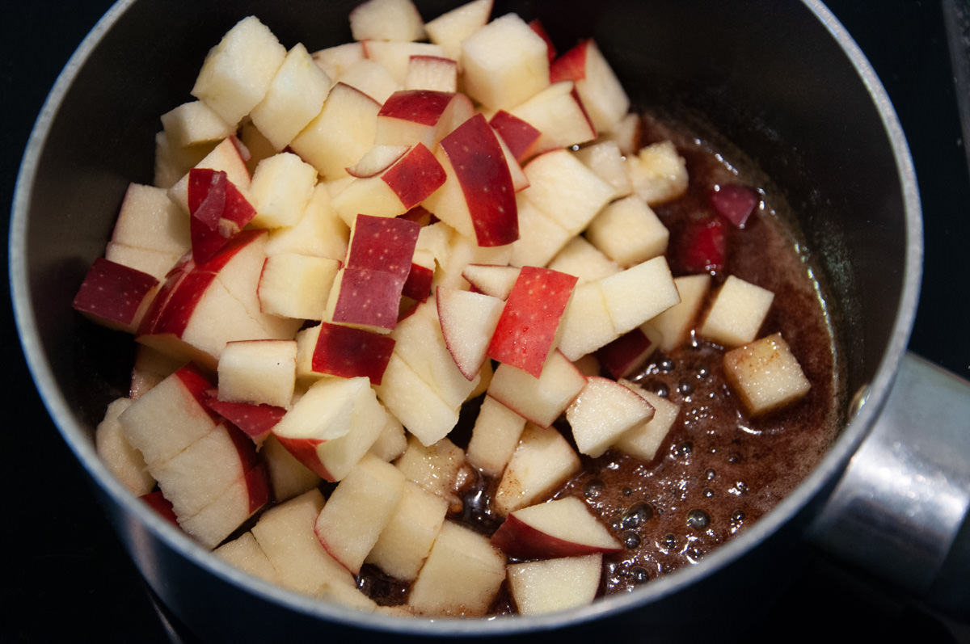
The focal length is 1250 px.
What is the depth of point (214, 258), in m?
0.230
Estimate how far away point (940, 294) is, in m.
0.255
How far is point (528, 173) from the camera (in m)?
0.252
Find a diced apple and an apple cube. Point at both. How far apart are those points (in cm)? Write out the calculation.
Diced apple: at (554, 532), depth: about 22.3 cm
Apple cube: at (476, 185), depth: about 23.3 cm
Offset across the image: about 6.4 cm
Depth offset = 23.3 - 22.3 = 1.0 cm
Total distance = sqrt(offset across the image^2 + depth offset^2) = sqrt(6.4^2 + 1.0^2) = 6.5 cm
